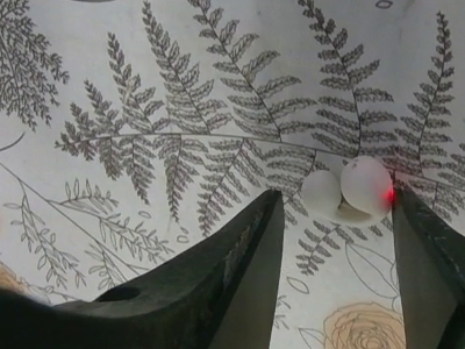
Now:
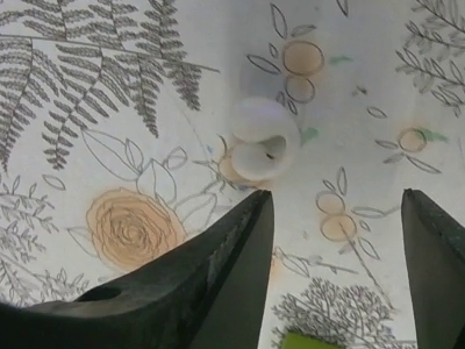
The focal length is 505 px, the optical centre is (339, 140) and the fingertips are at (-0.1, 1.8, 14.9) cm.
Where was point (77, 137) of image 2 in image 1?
[338, 249]
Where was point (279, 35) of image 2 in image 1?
out of view
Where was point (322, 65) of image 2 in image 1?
out of view
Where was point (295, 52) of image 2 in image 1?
out of view
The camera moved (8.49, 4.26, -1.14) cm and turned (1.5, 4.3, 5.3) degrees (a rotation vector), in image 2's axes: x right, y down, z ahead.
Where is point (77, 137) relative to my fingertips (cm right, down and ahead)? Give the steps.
Same point in image 1: (338, 249)
Lens distortion: small
With the camera's turn undone = (338, 249) rotated by (-1.5, -4.3, -5.3) degrees = (311, 265)
Parallax in x = 311 - 77 = 234 px
Pixels from centre = 311 - 339 = -28 px
Depth = (focal length * move right - pixels from centre * move ahead) / parallax = (505 * 8.49 - (-28) * (-1.14)) / 234 = (4287.45 - 31.92) / 234 = 4255.53 / 234 = 18.2 cm
Right of the camera = (x - centre x) * depth / focal length = (77 - 339) * 18.2 / 505 = -9.4 cm
Down from the camera = (y - centre y) * depth / focal length = (137 - 140) * 18.2 / 505 = -0.1 cm
From the fingertips = (right, down, depth) - fingertips = (-9.4, -0.1, 18.2) - (-0.1, 1.8, 14.9) = (-9.3, -1.9, 3.3) cm
Would closing now pinch that exact spot? no
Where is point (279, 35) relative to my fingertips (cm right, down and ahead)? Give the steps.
Same point in image 1: out of view, so can't triangulate
Depth: about 15.4 cm
Right of the camera = (x - centre x) * depth / focal length = (279 - 339) * 15.4 / 505 = -1.8 cm
Down from the camera = (y - centre y) * depth / focal length = (35 - 140) * 15.4 / 505 = -3.2 cm
From the fingertips = (right, down, depth) - fingertips = (-1.8, -3.2, 15.4) - (-0.1, 1.8, 14.9) = (-1.7, -5.0, 0.5) cm
Would closing now pinch that exact spot? no
